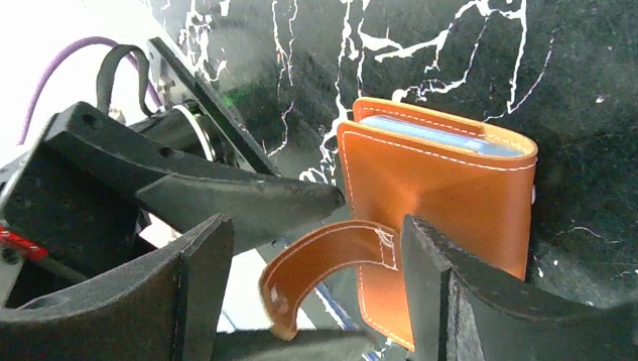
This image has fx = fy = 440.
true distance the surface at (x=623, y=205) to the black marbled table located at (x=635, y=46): 4.3 cm.
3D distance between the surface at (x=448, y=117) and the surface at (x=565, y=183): 4.2 cm.
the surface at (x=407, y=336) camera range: 18.8 cm.
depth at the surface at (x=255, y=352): 14.1 cm.
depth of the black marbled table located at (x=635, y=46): 9.8 cm.
